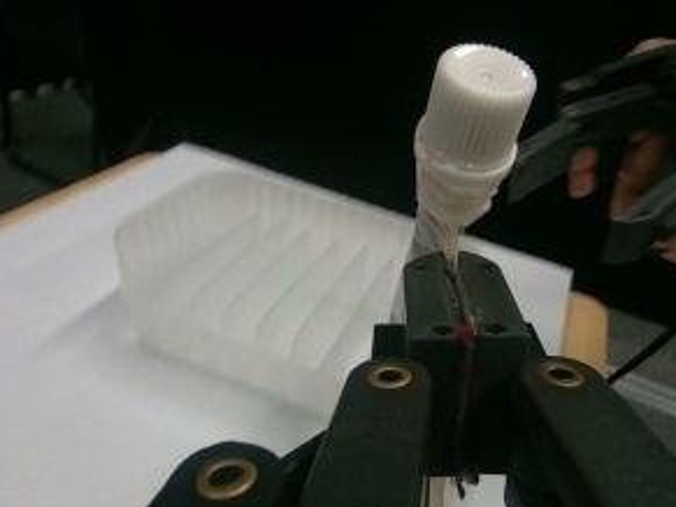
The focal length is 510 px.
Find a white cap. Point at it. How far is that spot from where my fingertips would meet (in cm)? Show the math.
Where the fingertips would meet: at (442, 312), depth ≈ 11.4 cm
White cap: at (477, 98), depth ≈ 8.3 cm
Ahead = object depth - fingertip depth = 8.3 - 11.4 = -3.1 cm
Right of the fingertips ≈ 0.3 cm
Down from the fingertips ≈ -3.7 cm
Total distance = √(ahead² + right² + down²) = √((-3.1)² + 0.3² + (-3.7)²) = 4.8 cm
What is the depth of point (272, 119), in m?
1.280
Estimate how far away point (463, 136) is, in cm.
8.7
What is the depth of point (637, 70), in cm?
24.9
